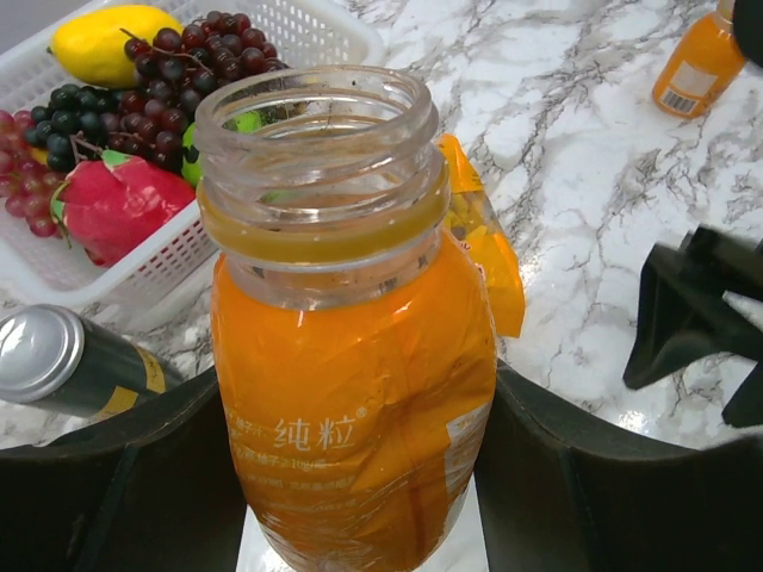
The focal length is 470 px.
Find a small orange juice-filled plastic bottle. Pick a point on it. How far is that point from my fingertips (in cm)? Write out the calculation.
Where the fingertips would meet: at (364, 350), depth ≈ 14.9 cm
Small orange juice-filled plastic bottle: at (706, 62), depth ≈ 44.1 cm
Forward = object depth - fingertip depth = 44.1 - 14.9 = 29.2 cm
Right of the fingertips ≈ 31.3 cm
Down from the fingertips ≈ -23.7 cm
Total distance = √(forward² + right² + down²) = √(29.2² + 31.3² + (-23.7)²) = 48.9 cm
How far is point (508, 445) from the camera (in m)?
0.091
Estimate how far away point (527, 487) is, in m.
0.079
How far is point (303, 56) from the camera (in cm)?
47.5
